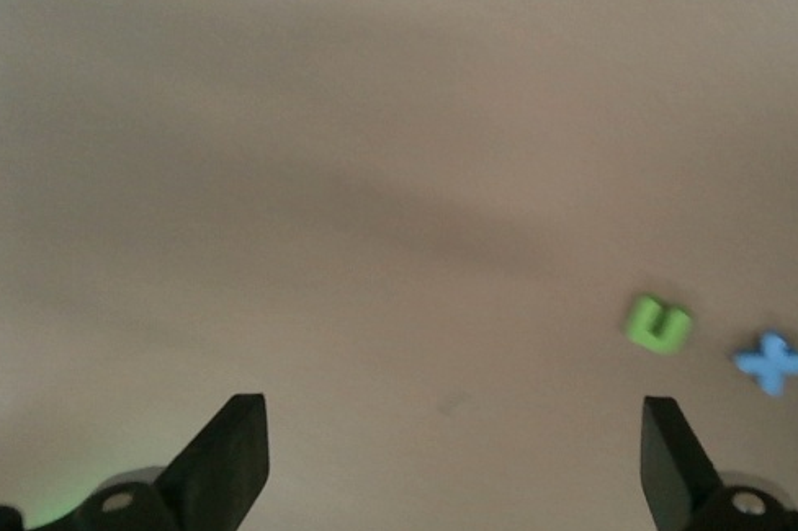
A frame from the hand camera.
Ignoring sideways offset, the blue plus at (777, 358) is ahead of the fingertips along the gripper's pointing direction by 12.6 cm.
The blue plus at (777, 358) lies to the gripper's right.
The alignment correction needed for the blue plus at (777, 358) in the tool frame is 14.1 cm right and 2.6 cm down.
